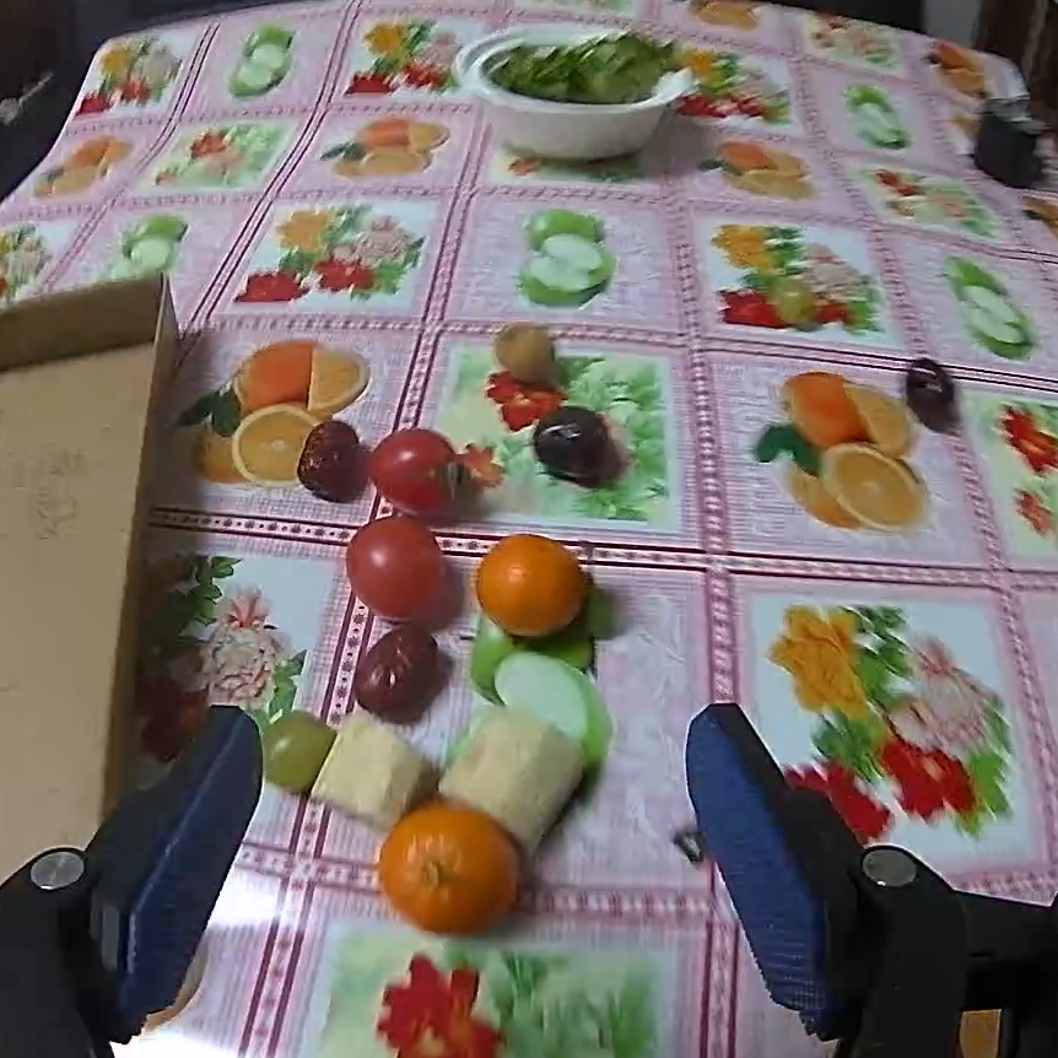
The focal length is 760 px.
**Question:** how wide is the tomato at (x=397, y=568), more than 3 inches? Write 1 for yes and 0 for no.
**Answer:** 0

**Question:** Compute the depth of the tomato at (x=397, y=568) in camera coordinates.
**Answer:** Approximately 9.4 inches.

